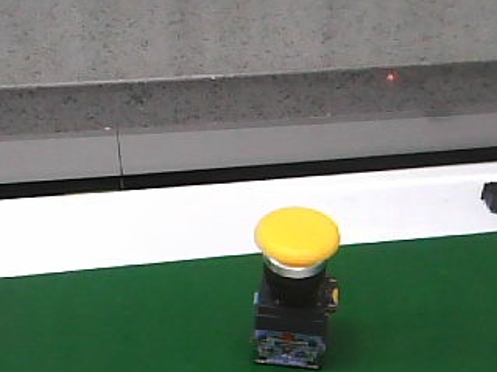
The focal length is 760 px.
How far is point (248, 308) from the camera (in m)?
0.41
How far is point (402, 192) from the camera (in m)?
0.61
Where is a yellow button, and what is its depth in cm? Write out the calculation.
Location: (299, 238)
Opposite edges: (256, 237), (338, 237)
Size in pixels = 338 - 256 = 82 px
Real size ≈ 3.5 cm
Distance = focal length × real size / size in pixels = 760 × 3.5 / 82 = 32.4 cm
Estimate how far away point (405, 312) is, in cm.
40.5
